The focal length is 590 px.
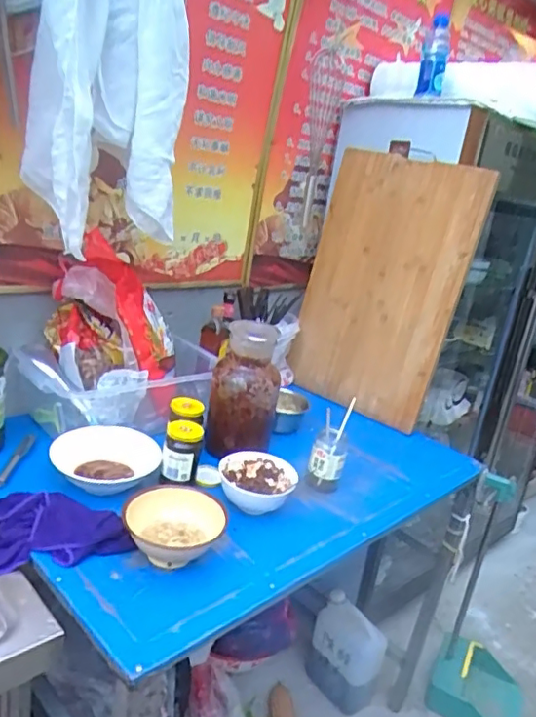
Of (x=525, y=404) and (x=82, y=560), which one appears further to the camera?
(x=525, y=404)

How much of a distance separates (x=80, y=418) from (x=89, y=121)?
0.541 meters

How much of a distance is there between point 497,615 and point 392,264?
1.347m

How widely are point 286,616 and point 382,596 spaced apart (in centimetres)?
47.4

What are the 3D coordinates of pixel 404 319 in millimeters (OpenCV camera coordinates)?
(337, -96, 1444)

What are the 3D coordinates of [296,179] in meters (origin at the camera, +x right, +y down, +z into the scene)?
(0.078, -0.481, 1.581)

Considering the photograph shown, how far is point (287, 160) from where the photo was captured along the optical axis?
1543 millimetres

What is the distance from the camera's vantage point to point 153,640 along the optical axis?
75.2cm

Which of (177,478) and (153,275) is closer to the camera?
(177,478)

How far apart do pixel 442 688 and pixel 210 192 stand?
144.8cm

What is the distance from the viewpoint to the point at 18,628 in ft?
2.439

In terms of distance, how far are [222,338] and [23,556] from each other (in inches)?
26.46

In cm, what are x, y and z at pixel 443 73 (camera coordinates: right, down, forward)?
(44.2, -71.5, 147.5)

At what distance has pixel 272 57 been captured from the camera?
4.573 feet

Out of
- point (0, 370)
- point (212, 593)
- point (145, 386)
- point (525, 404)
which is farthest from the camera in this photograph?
point (525, 404)

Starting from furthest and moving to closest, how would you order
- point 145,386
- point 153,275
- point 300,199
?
point 300,199 > point 153,275 > point 145,386

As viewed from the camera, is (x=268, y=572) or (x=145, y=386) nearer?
(x=268, y=572)

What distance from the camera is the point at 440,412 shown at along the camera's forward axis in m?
1.749

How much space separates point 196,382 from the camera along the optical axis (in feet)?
4.103

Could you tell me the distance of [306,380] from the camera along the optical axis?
1612 millimetres

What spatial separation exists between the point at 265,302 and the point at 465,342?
74.9cm

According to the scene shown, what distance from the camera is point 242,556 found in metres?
0.926

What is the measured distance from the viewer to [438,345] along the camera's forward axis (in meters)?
1.424
